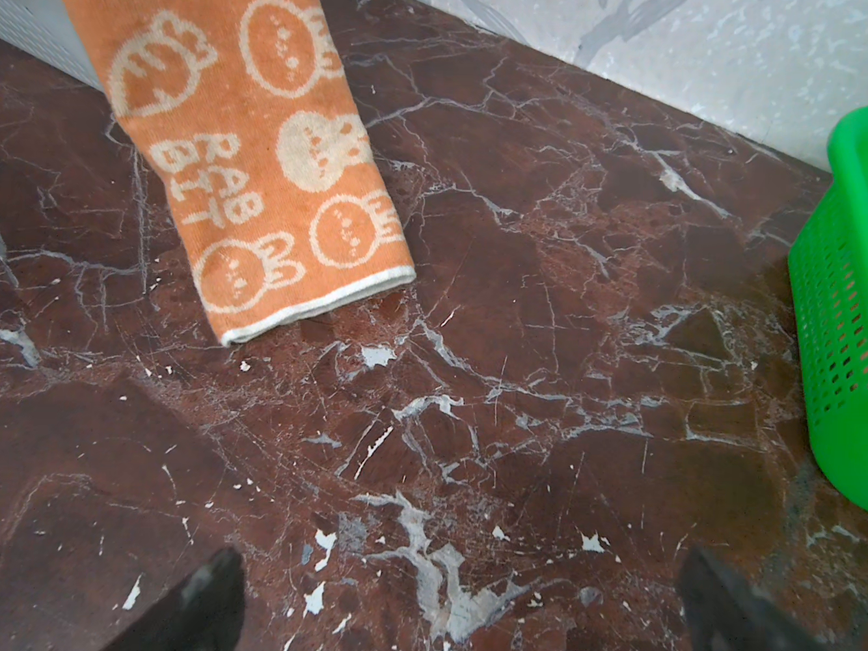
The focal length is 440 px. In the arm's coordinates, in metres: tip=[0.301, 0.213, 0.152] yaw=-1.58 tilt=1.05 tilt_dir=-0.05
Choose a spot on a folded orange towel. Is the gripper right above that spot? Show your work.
Folded orange towel: at (254, 147)
Spot straight below the gripper: (430, 602)
Offset right in the image ≈ -0.114 m
Offset up in the image ≈ 0.220 m
Image right, in the arm's axes = (cos(yaw), sin(yaw)) = (cos(-1.58), sin(-1.58)) = (-0.009, -1.000)
Image up, in the arm's axes = (-sin(yaw), cos(yaw)) = (1.000, -0.009)
Move = offset right × image right + offset up × image up = -0.114 × (-0.009, -1.000) + 0.220 × (1.000, -0.009) = (0.221, 0.112) m
Target = tip + move = (0.301, 0.213) + (0.221, 0.112) = (0.522, 0.325) m
Distance to move = √(0.221² + 0.112²) = 0.248 m
Lined up (within 0.02 m)? 0.248 ≥ 0.02, so no
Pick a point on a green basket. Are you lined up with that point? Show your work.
Green basket: at (850, 398)
Spot straight below the gripper: (430, 602)
Offset right in the image ≈ 0.217 m
Offset up in the image ≈ 0.083 m
Image right, in the arm's axes = (cos(yaw), sin(yaw)) = (cos(-1.58), sin(-1.58)) = (-0.009, -1.000)
Image up, in the arm's axes = (-sin(yaw), cos(yaw)) = (1.000, -0.009)
Move = offset right × image right + offset up × image up = 0.217 × (-0.009, -1.000) + 0.083 × (1.000, -0.009) = (0.081, -0.218) m
Target = tip + move = (0.301, 0.213) + (0.081, -0.218) = (0.382, -0.005) m
Distance to move = √(0.081² + (-0.218)²) = 0.233 m
Lined up (within 0.02 m)? 0.233 ≥ 0.02, so no
